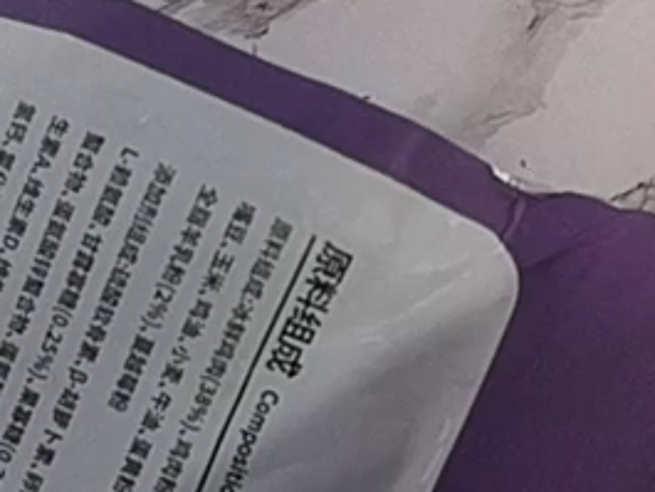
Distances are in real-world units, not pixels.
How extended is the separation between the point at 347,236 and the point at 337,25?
134 millimetres

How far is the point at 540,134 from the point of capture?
0.691 feet

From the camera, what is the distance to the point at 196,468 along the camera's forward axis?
0.349ft

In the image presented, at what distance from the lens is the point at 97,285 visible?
10.9cm

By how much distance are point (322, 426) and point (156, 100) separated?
0.162 feet

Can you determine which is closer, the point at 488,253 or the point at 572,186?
the point at 488,253

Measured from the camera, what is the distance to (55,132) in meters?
0.11

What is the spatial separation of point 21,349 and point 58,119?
32 millimetres

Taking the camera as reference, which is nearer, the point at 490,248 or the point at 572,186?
the point at 490,248

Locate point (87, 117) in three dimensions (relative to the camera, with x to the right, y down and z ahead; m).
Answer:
(-0.033, -0.018, 0.111)

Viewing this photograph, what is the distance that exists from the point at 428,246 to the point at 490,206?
0.01 meters

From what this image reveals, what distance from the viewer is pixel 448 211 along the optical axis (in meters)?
0.11

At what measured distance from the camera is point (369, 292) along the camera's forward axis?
0.363ft

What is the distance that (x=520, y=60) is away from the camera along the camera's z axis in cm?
21.9

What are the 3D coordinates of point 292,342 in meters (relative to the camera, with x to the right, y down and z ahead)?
(-0.005, 0.013, 0.109)

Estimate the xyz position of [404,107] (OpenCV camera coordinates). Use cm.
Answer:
(2.0, -3.7, 21.9)

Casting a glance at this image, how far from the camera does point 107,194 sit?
0.11m

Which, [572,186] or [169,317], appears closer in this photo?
[169,317]

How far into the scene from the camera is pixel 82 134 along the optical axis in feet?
0.36

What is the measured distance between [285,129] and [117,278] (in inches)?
1.19

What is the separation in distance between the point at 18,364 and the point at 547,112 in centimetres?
15.3
